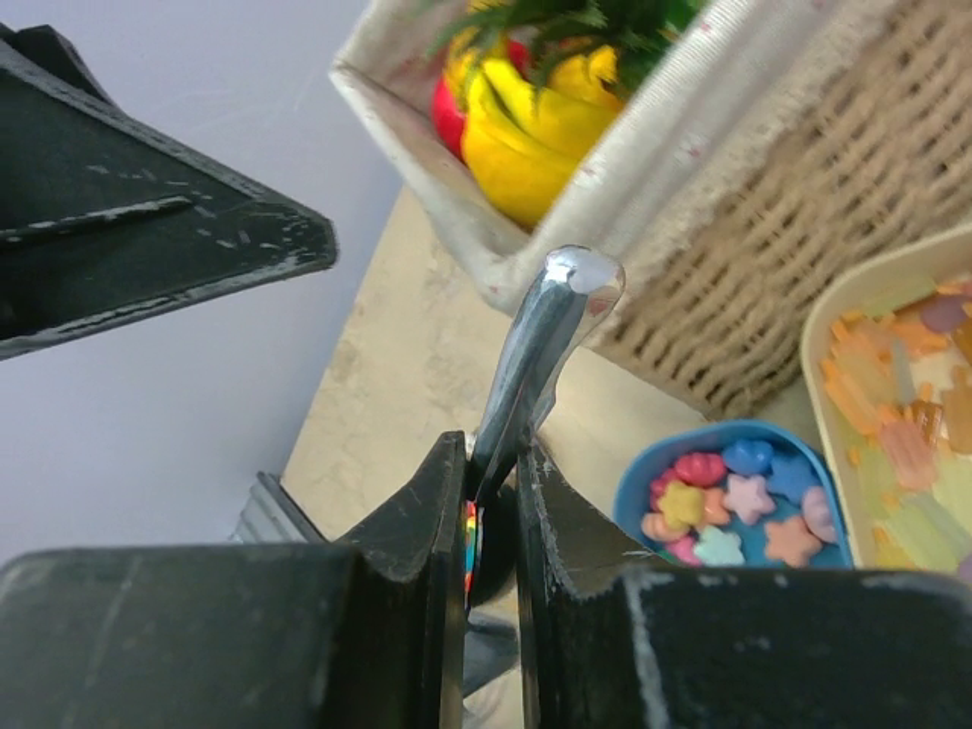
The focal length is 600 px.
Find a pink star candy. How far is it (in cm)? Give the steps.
Location: (747, 497)
Edges: (748, 524), (751, 477)
Apparent size = sqrt((751 - 748)**2 + (524 - 477)**2) = 47 px
Physical size ~ 2.2 cm
Distance = focal length * physical size / apparent size = 600 * 2.2 / 47 = 28.1 cm
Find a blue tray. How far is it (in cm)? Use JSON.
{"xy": [710, 439], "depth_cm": 28.2}
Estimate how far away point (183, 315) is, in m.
0.58
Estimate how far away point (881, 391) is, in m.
0.25
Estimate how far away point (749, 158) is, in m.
0.19
